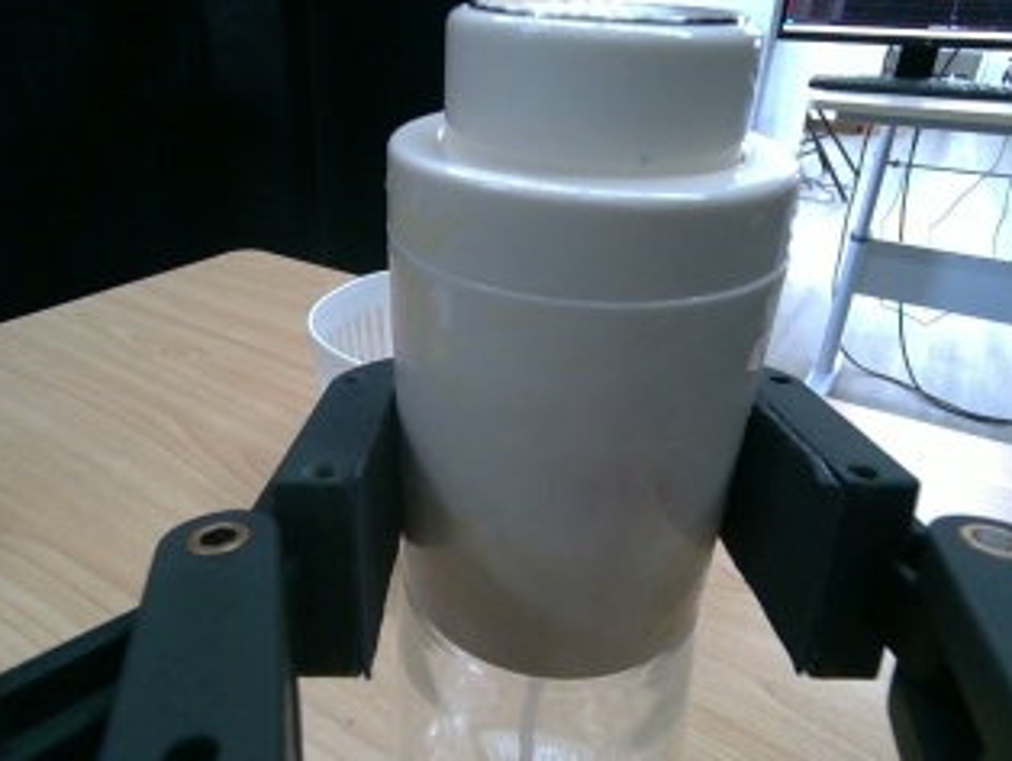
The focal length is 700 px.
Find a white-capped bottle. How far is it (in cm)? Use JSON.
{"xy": [575, 343], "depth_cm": 6.4}
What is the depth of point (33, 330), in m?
0.542
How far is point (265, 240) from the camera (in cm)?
163.3
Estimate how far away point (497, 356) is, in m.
0.067
